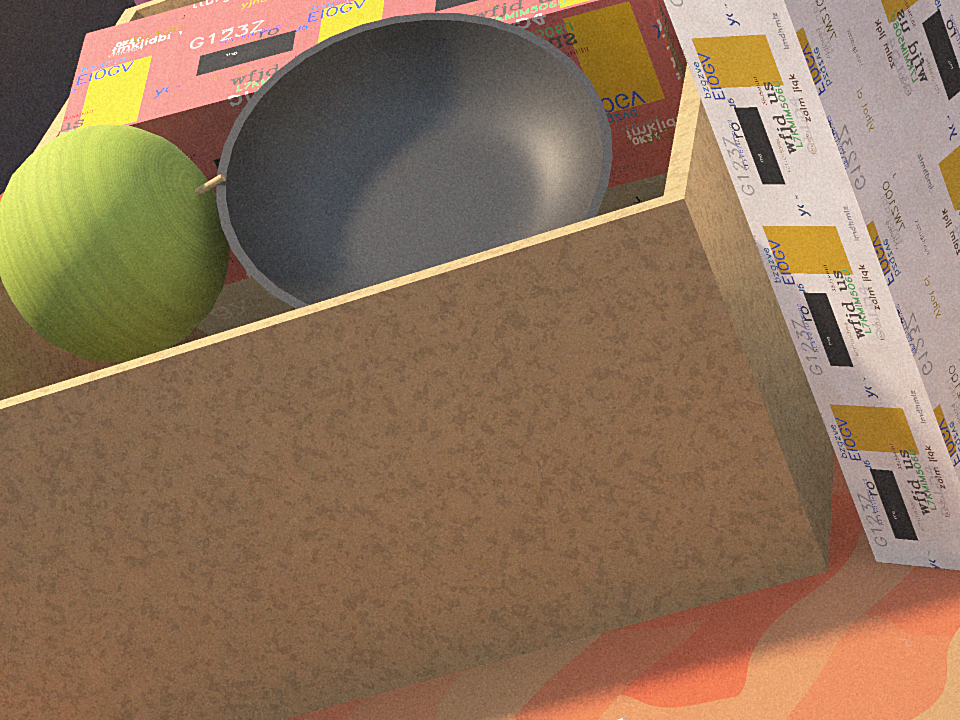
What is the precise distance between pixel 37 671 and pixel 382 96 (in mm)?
215

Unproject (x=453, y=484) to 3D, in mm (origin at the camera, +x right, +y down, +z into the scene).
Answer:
(-7, 35, 903)

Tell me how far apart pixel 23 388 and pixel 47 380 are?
0.070 ft

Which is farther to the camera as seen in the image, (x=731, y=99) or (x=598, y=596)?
(x=598, y=596)

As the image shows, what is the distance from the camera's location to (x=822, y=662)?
0.857 meters

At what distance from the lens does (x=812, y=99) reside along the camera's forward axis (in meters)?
0.811

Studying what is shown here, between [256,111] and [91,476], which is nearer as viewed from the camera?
[91,476]

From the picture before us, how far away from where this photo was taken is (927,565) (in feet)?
2.886

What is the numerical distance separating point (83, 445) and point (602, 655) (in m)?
0.159

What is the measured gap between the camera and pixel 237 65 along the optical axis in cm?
105.7

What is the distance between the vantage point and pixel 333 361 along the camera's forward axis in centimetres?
89.0

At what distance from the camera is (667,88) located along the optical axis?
3.385 feet

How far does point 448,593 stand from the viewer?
0.919 meters

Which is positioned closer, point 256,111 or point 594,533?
point 594,533

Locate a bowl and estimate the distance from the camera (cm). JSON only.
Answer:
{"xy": [408, 154], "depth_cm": 101.2}

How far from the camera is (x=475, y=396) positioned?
2.919 feet

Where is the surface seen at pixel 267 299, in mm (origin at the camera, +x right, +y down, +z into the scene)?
(-76, -22, 1144)

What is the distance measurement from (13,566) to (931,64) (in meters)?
0.304
